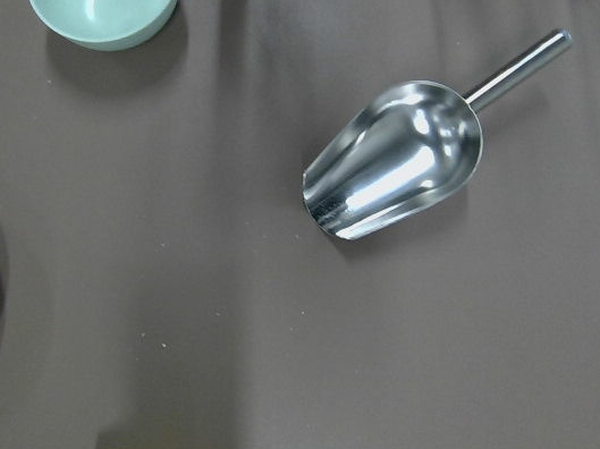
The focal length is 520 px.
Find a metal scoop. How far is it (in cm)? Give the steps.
Position in the image: (410, 150)
Edges: (417, 81), (467, 180)
Size in pixels = sqrt((467 - 417)^2 + (180 - 81)^2) = 111 px
Actual size: about 8.8 cm
Distance from the camera = focal length * actual size / size in pixels = 520 * 8.8 / 111 = 41.2 cm
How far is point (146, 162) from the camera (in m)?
0.47
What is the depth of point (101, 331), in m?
0.44
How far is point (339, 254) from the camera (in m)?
0.44
